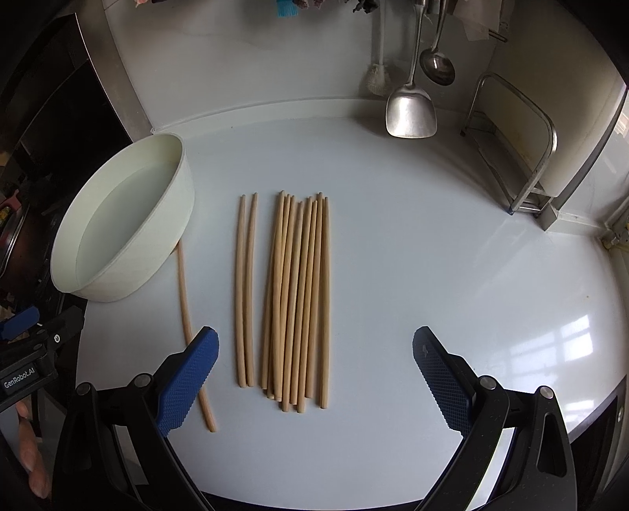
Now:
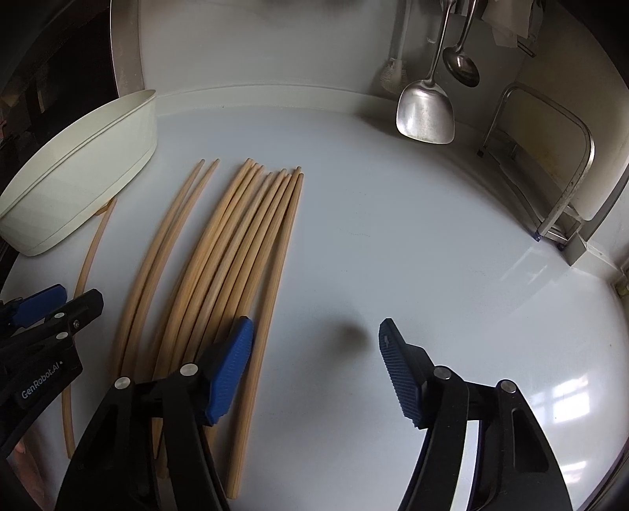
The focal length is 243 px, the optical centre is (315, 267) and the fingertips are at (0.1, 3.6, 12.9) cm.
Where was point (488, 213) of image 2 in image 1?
[467, 199]
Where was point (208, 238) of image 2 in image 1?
[277, 266]
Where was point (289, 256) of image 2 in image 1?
[331, 268]
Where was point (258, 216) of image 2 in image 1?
[305, 241]
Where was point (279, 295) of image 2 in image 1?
[331, 300]
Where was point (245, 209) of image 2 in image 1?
[293, 236]
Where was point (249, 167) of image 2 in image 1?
[284, 198]
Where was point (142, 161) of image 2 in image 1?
[191, 204]
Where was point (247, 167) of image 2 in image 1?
[283, 198]
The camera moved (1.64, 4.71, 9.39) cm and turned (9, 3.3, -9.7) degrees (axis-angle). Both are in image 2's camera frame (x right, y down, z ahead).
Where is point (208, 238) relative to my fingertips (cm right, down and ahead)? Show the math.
In image 1: (277, 266)
Lens distortion: small
With the camera's turn undone = (277, 266) rotated by (-9, -3.3, 9.7) degrees = (260, 297)
Shift in y = 297 − 238 = 59 px
Pixels from centre = 297 − 267 = 30 px
Depth = (focal length × move down − pixels from centre × move ahead) ÷ shift = (243 × 4.71 − 30 × 9.39) ÷ 59 = (1144.53 − 281.7) ÷ 59 = 862.83 ÷ 59 = 14.6 cm
Right of the camera ≈ -6.9 cm
Down from the camera ≈ -1.9 cm
From the fingertips = (right, down, depth) − fingertips = (-6.9, -1.9, 14.6) − (0.1, 3.6, 12.9) = (-7.0, -5.5, 1.7) cm
Is that point where the fingertips would close? no
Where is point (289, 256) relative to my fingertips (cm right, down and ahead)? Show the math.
In image 1: (331, 268)
Lens distortion: small
With the camera's turn undone = (331, 268) rotated by (-9, -3.3, 9.7) degrees = (313, 308)
Shift in y = 308 − 256 = 52 px
Pixels from centre = 308 − 267 = 41 px
Depth = (focal length × move down − pixels from centre × move ahead) ÷ shift = (243 × 4.71 − 41 × 9.39) ÷ 52 = (1144.53 − 384.99) ÷ 52 = 759.54 ÷ 52 = 14.6 cm
Right of the camera = (x − centre x) × depth ÷ focal length = (289 − 315) × 14.6 ÷ 243 = -1.6 cm
Down from the camera = (y − centre y) × depth ÷ focal length = (256 − 267) × 14.6 ÷ 243 = -0.7 cm
From the fingertips = (right, down, depth) − fingertips = (-1.6, -0.7, 14.6) − (0.1, 3.6, 12.9) = (-1.7, -4.3, 1.7) cm
Is that point where the fingertips would close? no
